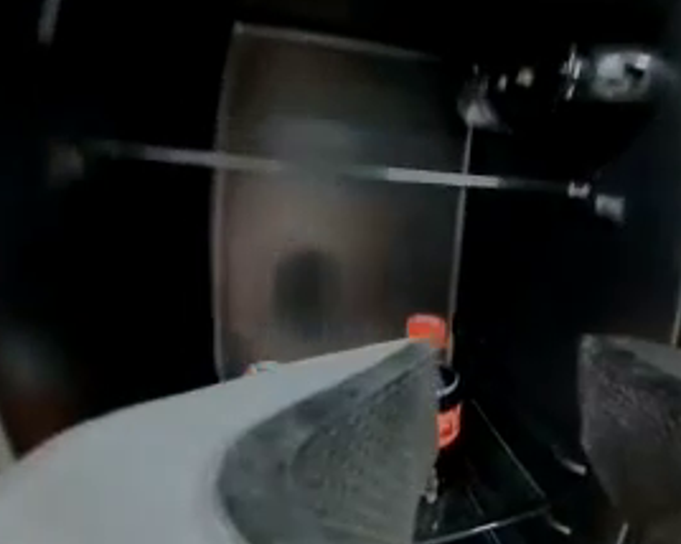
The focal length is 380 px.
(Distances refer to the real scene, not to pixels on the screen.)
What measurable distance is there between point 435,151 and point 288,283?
0.23 metres

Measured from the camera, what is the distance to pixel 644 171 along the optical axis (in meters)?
0.17

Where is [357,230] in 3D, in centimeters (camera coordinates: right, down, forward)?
(1.7, -4.6, 44.8)

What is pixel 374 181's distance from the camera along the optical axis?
1.415ft

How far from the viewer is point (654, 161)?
6.16 inches

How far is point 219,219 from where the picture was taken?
1.445 ft

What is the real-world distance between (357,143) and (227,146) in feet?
0.45

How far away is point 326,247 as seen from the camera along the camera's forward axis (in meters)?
0.46

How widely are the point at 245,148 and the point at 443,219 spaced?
0.23 metres

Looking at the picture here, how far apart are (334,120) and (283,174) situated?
0.08 m

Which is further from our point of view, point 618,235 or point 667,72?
point 618,235

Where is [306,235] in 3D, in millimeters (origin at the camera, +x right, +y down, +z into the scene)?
(-38, -40, 449)

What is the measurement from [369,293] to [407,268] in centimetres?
5.3

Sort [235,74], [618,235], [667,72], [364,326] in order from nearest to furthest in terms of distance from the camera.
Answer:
[667,72], [618,235], [235,74], [364,326]

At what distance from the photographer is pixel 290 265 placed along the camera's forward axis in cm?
46.0

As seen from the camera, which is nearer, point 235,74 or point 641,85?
point 641,85

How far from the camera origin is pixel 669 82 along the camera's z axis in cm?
13.4

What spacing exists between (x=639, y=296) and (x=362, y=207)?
31.1cm

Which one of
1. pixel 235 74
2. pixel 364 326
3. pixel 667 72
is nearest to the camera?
pixel 667 72

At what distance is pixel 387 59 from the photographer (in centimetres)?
38.5

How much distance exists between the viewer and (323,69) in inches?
15.37

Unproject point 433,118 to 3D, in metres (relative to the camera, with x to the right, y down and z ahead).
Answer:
(0.097, -0.172, 0.406)
